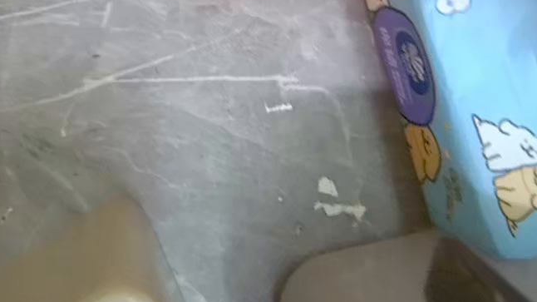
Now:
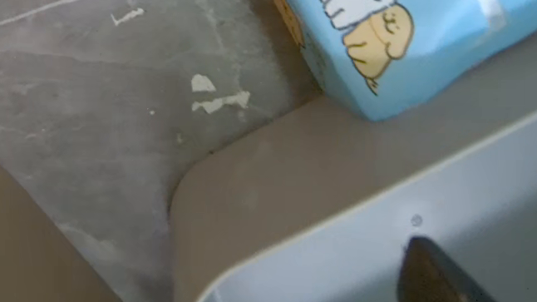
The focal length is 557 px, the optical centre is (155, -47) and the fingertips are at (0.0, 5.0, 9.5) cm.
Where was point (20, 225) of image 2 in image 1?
[145, 265]
